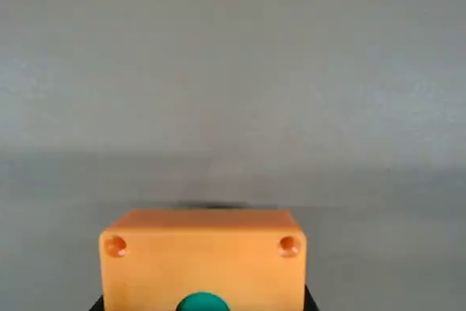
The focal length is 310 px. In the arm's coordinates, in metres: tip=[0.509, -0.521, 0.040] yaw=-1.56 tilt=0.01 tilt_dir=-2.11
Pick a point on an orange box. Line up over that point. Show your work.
Orange box: pixel (202, 266)
Where the gripper would land: (211, 291)
Gap right in the image ≈ -0.001 m
Gap up in the image ≈ 0.027 m
Image right, in the arm's axes = (cos(yaw), sin(yaw)) = (cos(-1.56), sin(-1.56)) = (0.011, -1.000)
Image up, in the arm's axes = (-sin(yaw), cos(yaw)) = (1.000, 0.011)
Move = gap right * image right + gap up * image up = -0.001 * (0.011, -1.000) + 0.027 * (1.000, 0.011) = (0.027, 0.001) m
Goal = tip + move = (0.509, -0.521) + (0.027, 0.001) = (0.536, -0.520) m
Distance to move = sqrt(0.027^2 + 0.001^2) = 0.027 m
Already lined up (within 0.02 m)? 0.027 >= 0.02, so no
